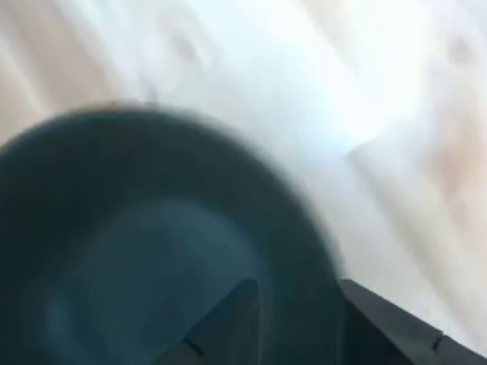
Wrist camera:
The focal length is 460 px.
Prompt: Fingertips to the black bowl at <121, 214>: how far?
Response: 12.0 centimetres

